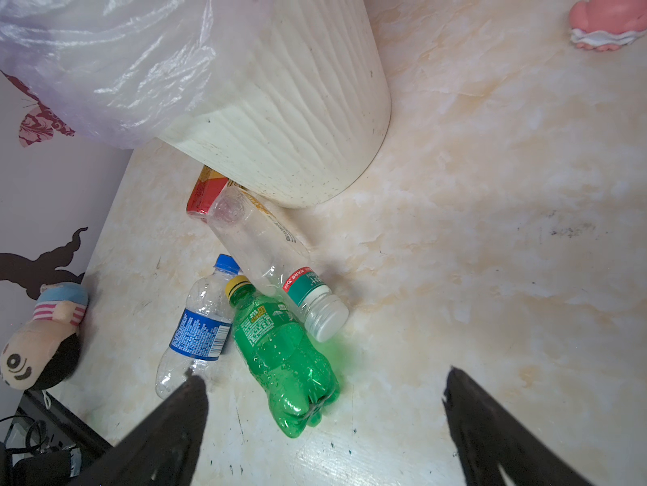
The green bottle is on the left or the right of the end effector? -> left
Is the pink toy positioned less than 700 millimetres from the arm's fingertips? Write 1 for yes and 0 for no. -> 1
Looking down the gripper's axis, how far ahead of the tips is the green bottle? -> 101 millimetres
